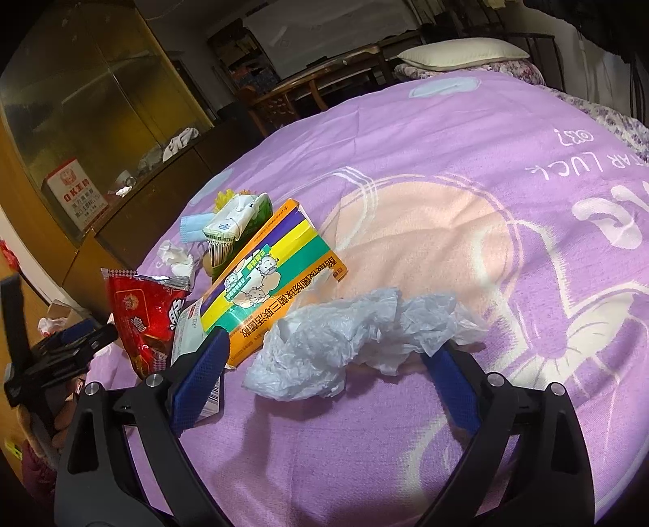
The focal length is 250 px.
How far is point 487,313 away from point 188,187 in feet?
3.045

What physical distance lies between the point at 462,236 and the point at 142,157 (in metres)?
1.570

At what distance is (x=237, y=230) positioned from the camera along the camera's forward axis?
0.175 m

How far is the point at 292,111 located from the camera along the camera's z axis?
3.428ft

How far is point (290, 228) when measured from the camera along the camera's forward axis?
14.7 centimetres

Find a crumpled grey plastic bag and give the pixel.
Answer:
(345, 333)

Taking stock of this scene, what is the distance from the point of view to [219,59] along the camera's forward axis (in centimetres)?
238.4

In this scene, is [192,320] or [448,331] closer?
[448,331]

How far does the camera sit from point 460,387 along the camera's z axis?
0.224 feet

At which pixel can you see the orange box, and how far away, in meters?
(268, 284), 0.149 meters

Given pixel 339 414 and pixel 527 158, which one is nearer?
pixel 339 414

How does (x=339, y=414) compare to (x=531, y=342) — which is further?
(x=339, y=414)

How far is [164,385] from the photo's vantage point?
0.060 metres

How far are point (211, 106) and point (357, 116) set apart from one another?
2.662m

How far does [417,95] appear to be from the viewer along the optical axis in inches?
14.66

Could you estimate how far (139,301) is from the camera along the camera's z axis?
0.171m

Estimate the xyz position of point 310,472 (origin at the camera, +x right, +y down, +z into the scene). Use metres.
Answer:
(-0.007, 0.097, 0.082)

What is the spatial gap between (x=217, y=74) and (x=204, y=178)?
2.740 meters

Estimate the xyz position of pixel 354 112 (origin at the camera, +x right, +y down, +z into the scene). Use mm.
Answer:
(57, -286, 426)
